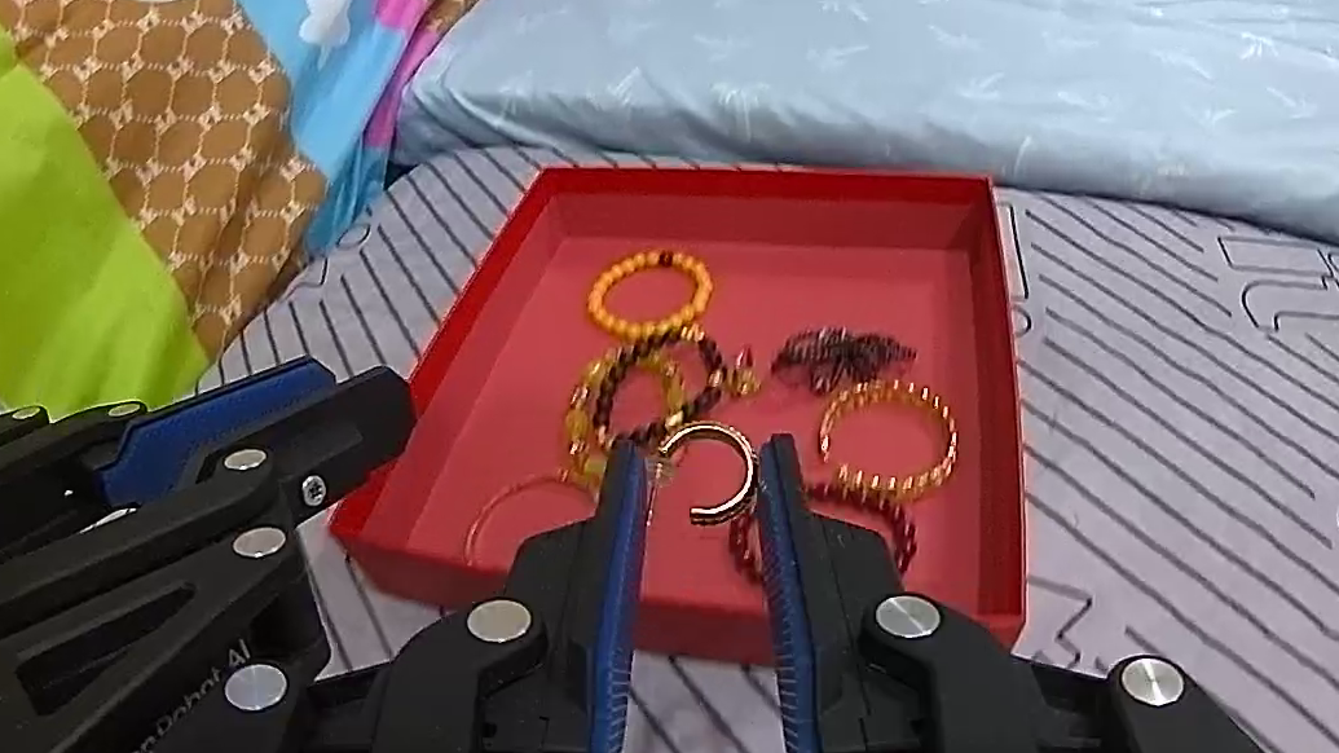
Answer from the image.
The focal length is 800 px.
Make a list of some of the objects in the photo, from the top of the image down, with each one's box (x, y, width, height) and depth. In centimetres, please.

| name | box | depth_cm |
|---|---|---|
| red tray | [331, 168, 694, 494] | 41.5 |
| gold beaded bracelet | [564, 349, 124, 141] | 34.4 |
| dark red beaded bracelet | [728, 483, 189, 101] | 29.4 |

